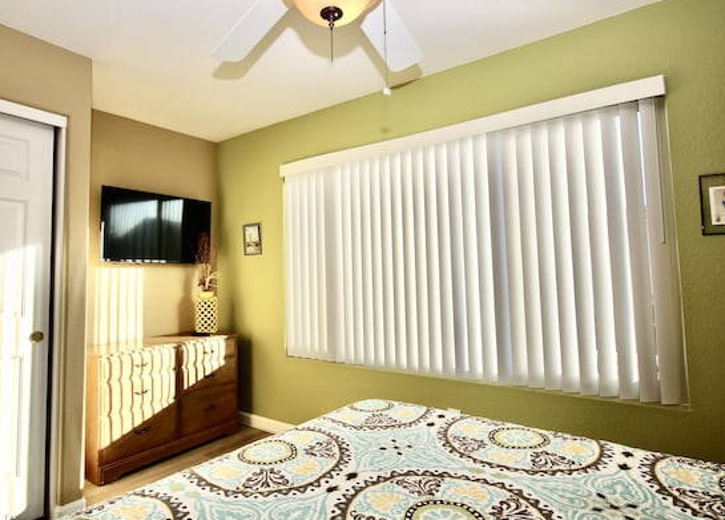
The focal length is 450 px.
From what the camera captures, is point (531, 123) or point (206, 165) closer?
point (531, 123)

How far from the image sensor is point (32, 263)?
2.32m

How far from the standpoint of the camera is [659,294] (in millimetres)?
2231

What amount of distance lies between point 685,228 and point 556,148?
2.34ft

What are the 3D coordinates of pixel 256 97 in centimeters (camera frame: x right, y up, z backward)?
(-78, 118, -319)

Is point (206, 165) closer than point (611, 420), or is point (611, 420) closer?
point (611, 420)

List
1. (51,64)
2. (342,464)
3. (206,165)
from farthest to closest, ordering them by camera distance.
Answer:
1. (206,165)
2. (51,64)
3. (342,464)

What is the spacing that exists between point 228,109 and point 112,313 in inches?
70.9

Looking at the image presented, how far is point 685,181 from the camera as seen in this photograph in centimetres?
219

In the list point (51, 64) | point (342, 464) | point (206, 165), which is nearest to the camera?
point (342, 464)

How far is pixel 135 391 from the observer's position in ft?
9.72

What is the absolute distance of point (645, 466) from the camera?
1.39 m

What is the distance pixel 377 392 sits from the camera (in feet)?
10.4

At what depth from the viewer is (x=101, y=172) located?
10.9 feet

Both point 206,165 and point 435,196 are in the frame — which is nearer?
point 435,196

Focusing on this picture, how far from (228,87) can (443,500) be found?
279cm

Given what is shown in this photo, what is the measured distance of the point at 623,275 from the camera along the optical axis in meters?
2.31

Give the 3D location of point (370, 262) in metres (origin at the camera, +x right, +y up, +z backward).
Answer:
(0.05, -0.02, -3.19)

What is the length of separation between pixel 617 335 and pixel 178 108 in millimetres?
3245

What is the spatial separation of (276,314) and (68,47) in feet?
7.62

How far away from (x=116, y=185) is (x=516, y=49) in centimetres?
301

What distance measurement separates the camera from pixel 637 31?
2291mm

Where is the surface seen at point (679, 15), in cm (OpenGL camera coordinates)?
(151, 118, -219)
